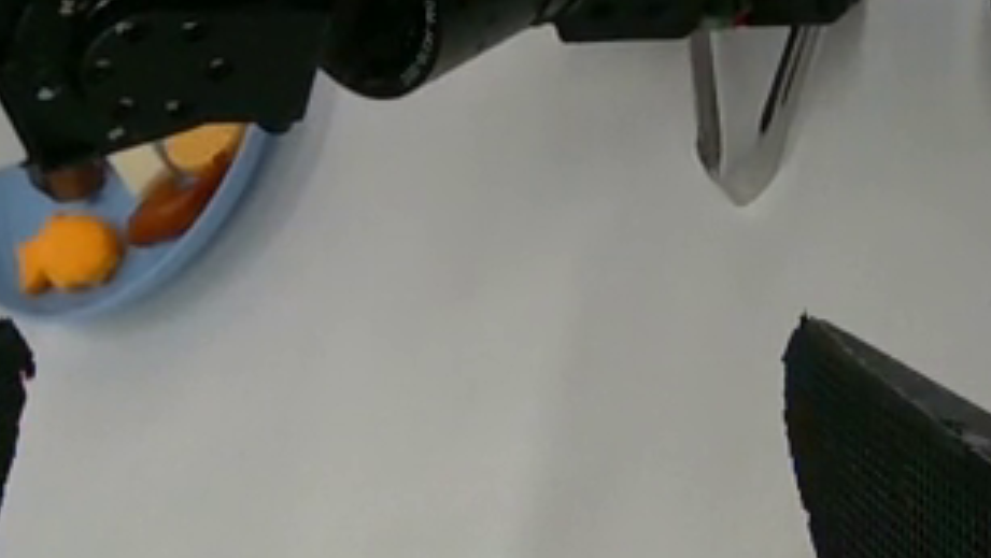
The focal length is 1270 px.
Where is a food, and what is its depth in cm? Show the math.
Position in the image: (79, 249)
Edges: (65, 213), (75, 290)
Span in pixels = √((75 − 65)² + (290 − 213)²) = 78 px
True span ≈ 3.8 cm
Distance from the camera = focal length × true span / span in pixels = 1270 × 3.8 / 78 = 61.9 cm
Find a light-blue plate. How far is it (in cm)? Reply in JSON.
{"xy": [8, 214], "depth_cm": 63.7}
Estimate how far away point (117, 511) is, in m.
0.527
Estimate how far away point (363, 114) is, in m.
0.548
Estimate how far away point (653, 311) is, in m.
0.435
